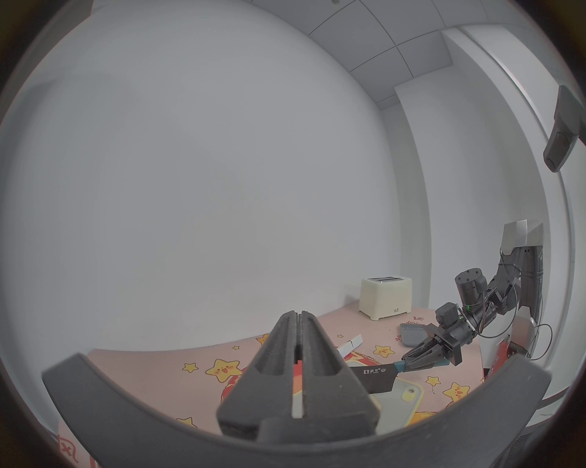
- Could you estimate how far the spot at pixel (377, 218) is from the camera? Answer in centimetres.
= 103.8
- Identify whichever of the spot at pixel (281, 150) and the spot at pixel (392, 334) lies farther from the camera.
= spot at pixel (281, 150)
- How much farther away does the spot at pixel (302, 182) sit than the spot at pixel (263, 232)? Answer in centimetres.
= 12.6
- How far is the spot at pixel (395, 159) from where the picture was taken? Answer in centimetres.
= 151.0
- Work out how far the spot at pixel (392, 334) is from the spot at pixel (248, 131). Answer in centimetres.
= 84.7
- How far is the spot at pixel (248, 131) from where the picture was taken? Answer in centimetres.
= 48.0
